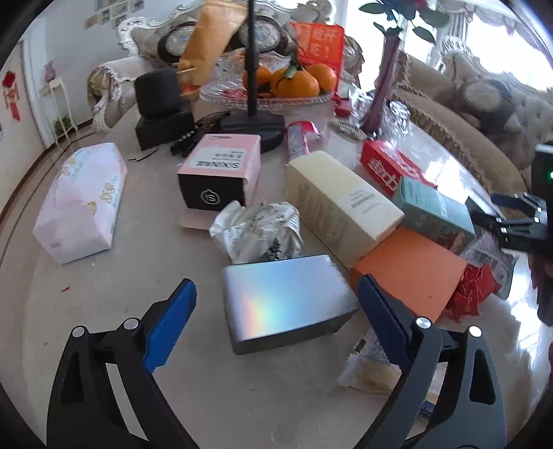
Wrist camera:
- How far off is the cream box seen at (342, 203) from the orange box seen at (408, 273), in millimetres?
- Approximately 66 mm
- How much greater is the camera distance to the black stand seen at (252, 121) than to the orange box seen at (408, 273), in millimetres?
- Approximately 170 mm
- Which lies at a shorter distance from the camera: the cream box seen at (342, 203) or the silver holographic box seen at (287, 297)?
- The silver holographic box
- I'd like the distance from the camera to the point at (380, 308). [millimetres]
- Approximately 81 mm
- Which sits in front relative to the camera, the crumpled silvery wrapper seen at (258, 231) or the pink-and-black box seen at (221, 172)?
- The crumpled silvery wrapper
- Distance between the black stand seen at (252, 121) and the silver holographic box seen at (287, 297) please
[millimetres]
- Approximately 266 mm
